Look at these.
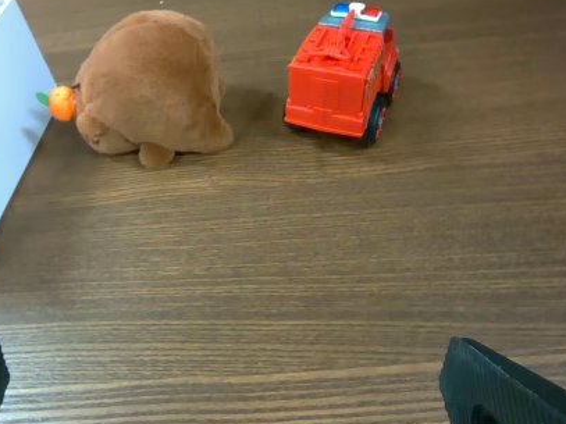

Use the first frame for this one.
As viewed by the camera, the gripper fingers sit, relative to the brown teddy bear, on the right.
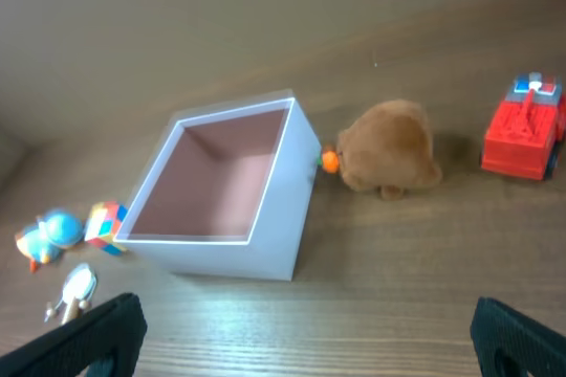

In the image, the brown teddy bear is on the right.
